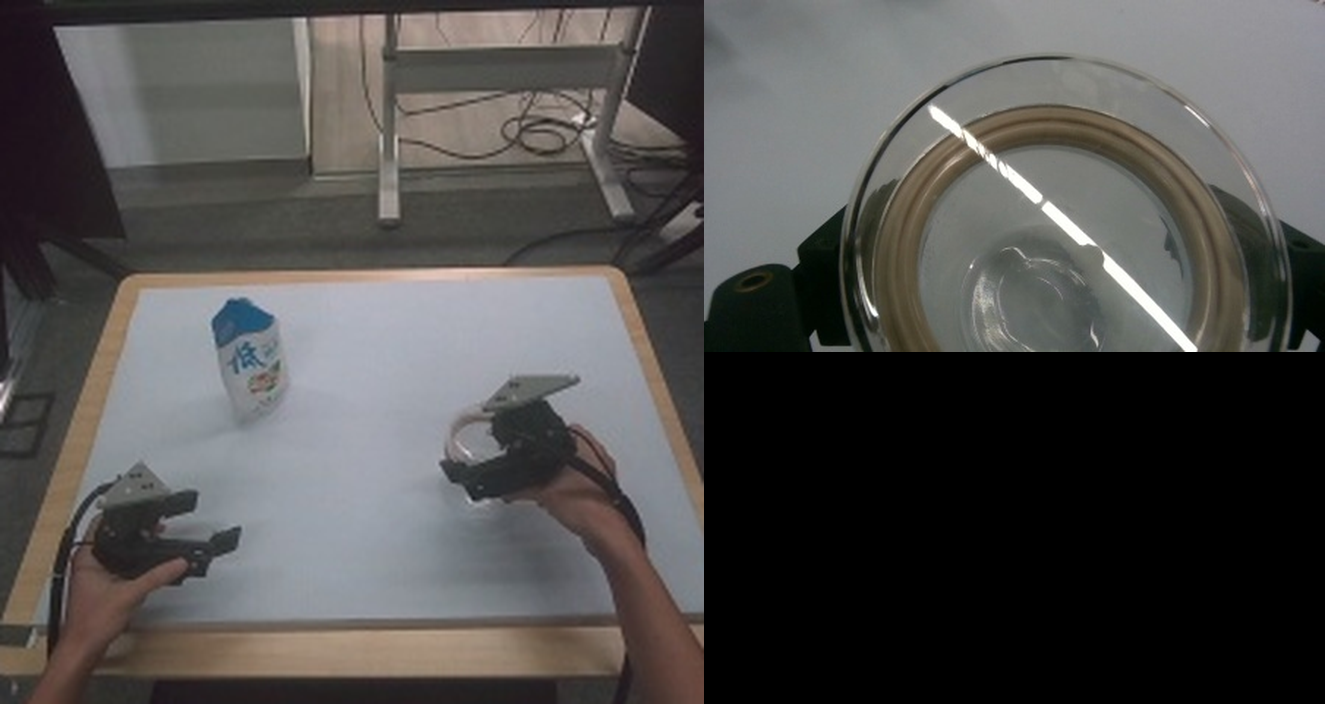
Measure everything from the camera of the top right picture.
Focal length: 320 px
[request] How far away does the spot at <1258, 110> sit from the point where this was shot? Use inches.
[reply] It's about 8.7 in away.
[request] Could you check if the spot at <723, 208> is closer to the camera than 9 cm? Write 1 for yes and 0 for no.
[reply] 0
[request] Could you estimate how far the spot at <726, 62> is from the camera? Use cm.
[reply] Depth: 24.6 cm.
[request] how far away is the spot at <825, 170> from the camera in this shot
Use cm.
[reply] Estimated at 20.1 cm.
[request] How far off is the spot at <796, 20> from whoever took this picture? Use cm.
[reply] Depth: 26.8 cm.
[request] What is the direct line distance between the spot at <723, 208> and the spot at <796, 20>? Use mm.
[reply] I'd say 171 mm.
